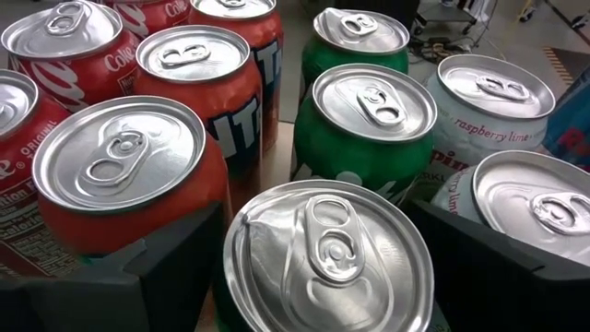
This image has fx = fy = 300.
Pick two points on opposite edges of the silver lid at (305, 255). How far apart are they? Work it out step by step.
Physical size ≈ 5.1 cm
Edges: (223, 255), (429, 255)
Size in pixels = 429 - 223 = 206 px
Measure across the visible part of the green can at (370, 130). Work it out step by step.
Physical size ≈ 6.1 cm
Edges: (297, 114), (433, 144)
Size in pixels = √((433 - 297)² + (144 - 114)²) = 139 px
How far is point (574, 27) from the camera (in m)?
2.88
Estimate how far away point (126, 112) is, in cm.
11.2
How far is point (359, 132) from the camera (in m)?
0.12
